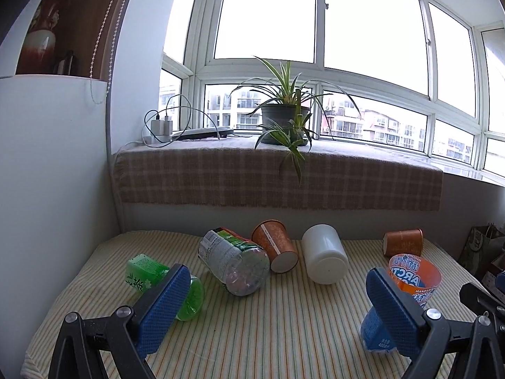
the green bottle or the white cup located at column 324, row 254 nearer to camera
Answer:
green bottle
The white cup located at column 324, row 254: how wide (meters)? Round it. Number only.
Answer:
0.07
Report the point-to-point distance between the orange paper cup located at column 276, row 246 and the green bottle located at column 146, row 270. Give it in meters. Round it. Number only.
Answer:
0.21
